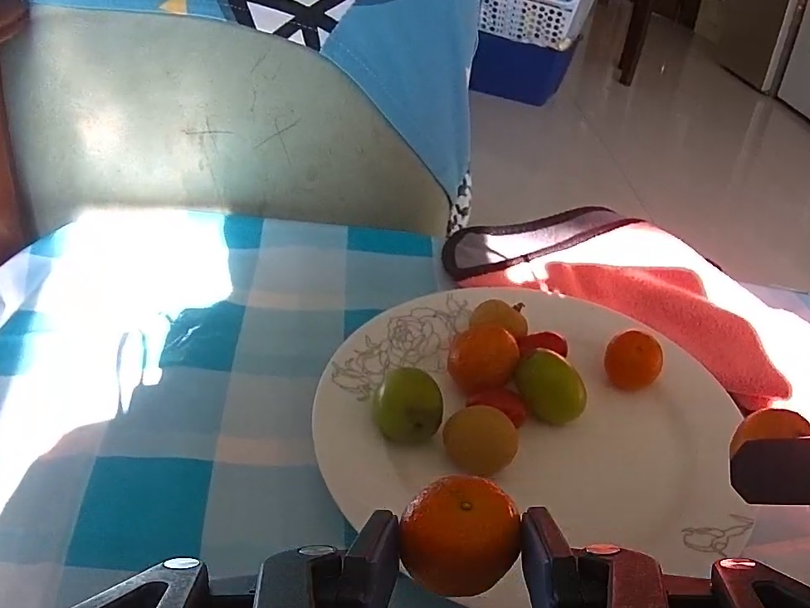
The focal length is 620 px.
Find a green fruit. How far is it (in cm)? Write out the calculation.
Position in the image: (406, 402)
Edge pixels: (407, 368), (407, 444)
Apparent span = 444 − 368 = 76 px
Physical span ≈ 3.2 cm
Depth = focal length × physical span / apparent span = 620 × 3.2 / 76 = 26.1 cm
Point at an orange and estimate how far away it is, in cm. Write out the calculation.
Position in the image: (461, 529)
Edge pixels: (460, 476), (460, 596)
Apparent span = 596 − 476 = 120 px
Physical span ≈ 2.8 cm
Depth = focal length × physical span / apparent span = 620 × 2.8 / 120 = 14.5 cm
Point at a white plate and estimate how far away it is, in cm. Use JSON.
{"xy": [636, 473], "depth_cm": 26.7}
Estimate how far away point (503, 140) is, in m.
1.456
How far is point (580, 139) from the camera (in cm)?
154.4
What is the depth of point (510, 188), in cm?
126.0
